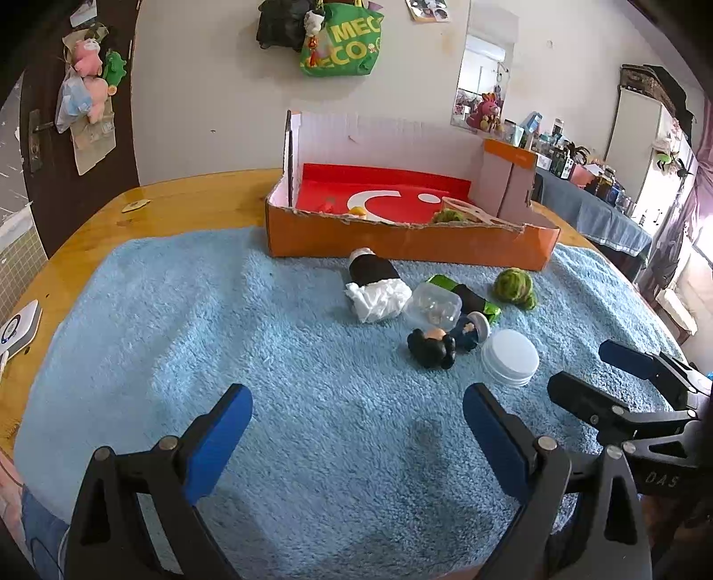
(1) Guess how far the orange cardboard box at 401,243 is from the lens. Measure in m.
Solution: Roughly 0.213 m
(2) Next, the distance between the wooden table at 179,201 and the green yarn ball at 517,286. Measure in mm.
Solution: Roughly 444 mm
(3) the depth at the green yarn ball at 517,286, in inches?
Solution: Roughly 7.5 in
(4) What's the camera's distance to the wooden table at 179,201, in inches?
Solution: Roughly 12.9 in
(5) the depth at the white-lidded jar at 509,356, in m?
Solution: Roughly 0.151 m
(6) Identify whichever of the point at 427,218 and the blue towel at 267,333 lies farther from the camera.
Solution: The point at 427,218
